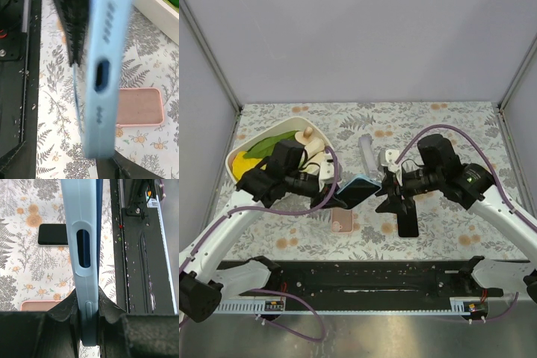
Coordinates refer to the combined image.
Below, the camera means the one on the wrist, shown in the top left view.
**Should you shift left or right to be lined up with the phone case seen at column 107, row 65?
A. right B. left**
A

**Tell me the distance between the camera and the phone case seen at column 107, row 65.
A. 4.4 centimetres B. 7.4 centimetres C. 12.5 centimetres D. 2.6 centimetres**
B

